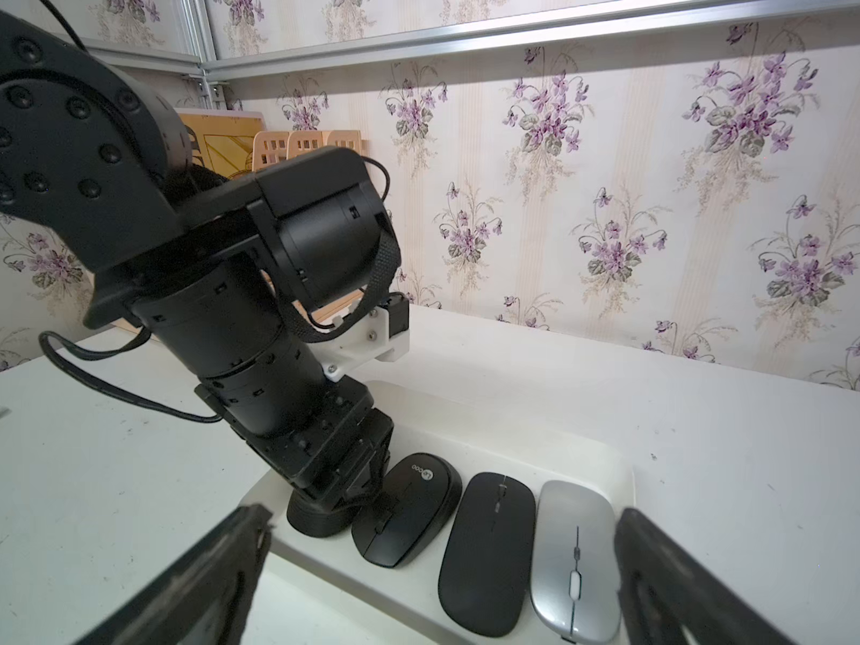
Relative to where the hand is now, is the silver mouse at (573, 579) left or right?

right

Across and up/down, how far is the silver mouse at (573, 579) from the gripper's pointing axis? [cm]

9.6 to the right / 16.6 down

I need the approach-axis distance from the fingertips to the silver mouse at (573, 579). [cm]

8.3

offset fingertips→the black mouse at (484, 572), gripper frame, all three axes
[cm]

3.7 to the right / 16.5 down / 8.7 forward

